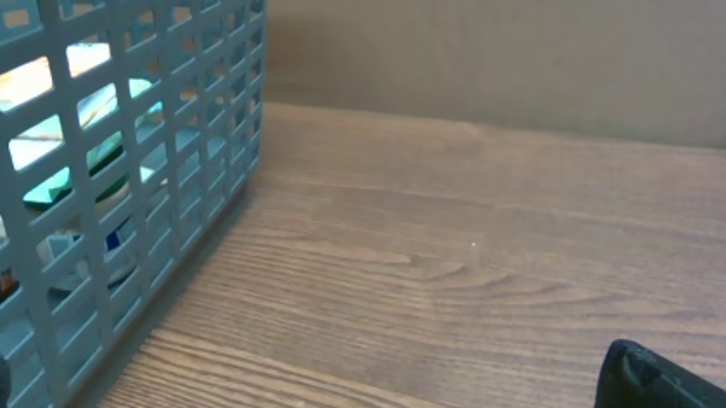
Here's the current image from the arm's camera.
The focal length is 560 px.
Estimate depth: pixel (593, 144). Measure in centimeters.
57.9 centimetres
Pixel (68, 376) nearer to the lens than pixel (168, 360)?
Yes
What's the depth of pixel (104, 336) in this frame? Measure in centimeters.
28.0 centimetres
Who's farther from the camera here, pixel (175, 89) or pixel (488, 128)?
Pixel (488, 128)
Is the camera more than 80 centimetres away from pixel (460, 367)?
No
